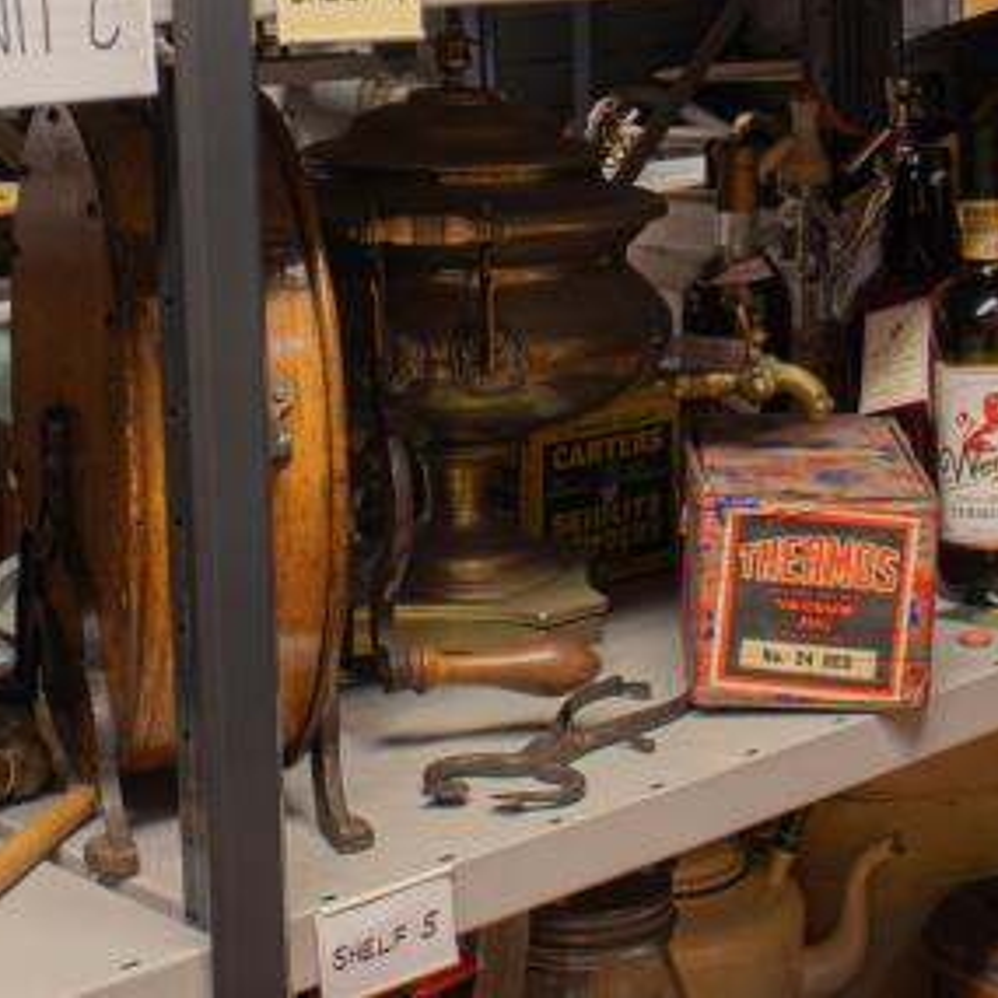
Give the depth of the spot at pixel <590, 330> relative to the camera. Report lengths in meters.
Answer:
2.41
The spot at pixel <225, 695> vs the spot at pixel <453, 418>: is the first one farther from the camera? True or false?
Answer:
false
From the camera's point of view, is the glass bottle with label located at <989, 400> more than 1.3 m away? True or false?
Answer:
true
Give an estimate of the distance between the glass bottle with label located at <989, 400> and the cardboard box located at <807, 565>. Report lengths in meters.
Answer:
0.28
Checking: how far is the cardboard box located at <807, 565> from my camera right now? Report lengths in meters.
Answer:
2.32
What's the range from the camera to the spot at pixel <120, 267>? Report lengths in meters.
Answer:
2.09
